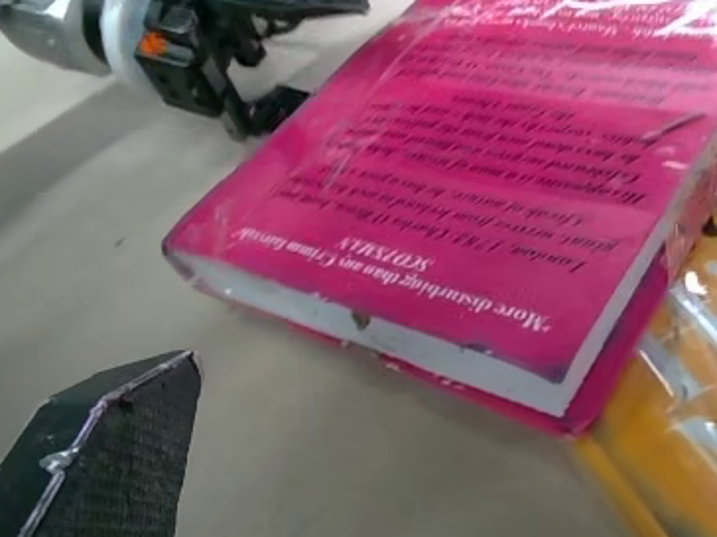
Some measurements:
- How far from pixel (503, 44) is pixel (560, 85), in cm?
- Approximately 3.6 cm.
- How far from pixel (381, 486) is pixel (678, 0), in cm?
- Approximately 17.2 cm.
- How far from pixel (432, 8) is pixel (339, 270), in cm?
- Approximately 13.6 cm.
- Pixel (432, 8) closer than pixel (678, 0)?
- No.
